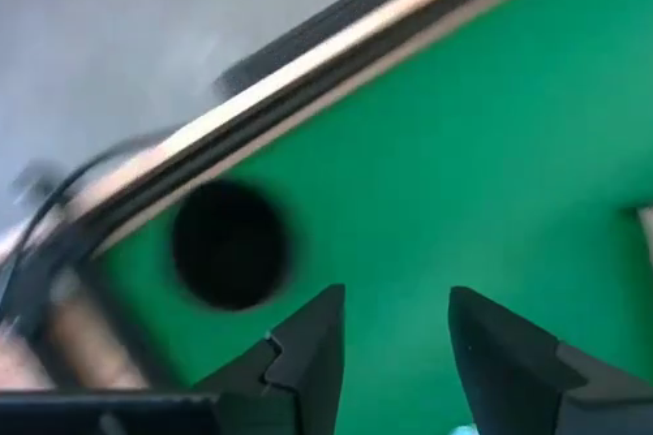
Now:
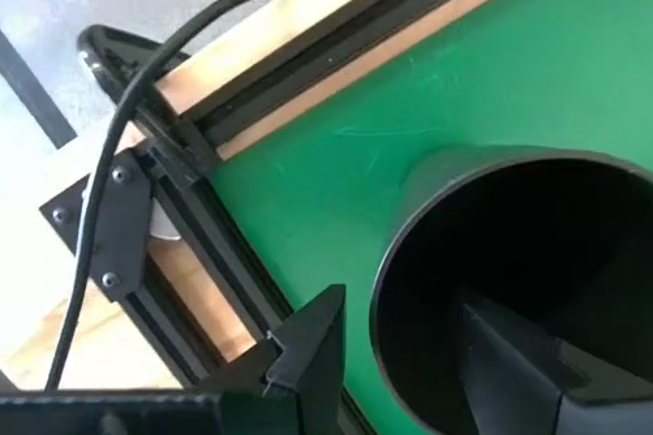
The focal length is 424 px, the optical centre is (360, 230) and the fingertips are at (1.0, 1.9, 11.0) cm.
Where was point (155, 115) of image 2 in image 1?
[60, 218]
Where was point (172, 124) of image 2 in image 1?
[71, 224]
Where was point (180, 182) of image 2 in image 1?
[73, 260]
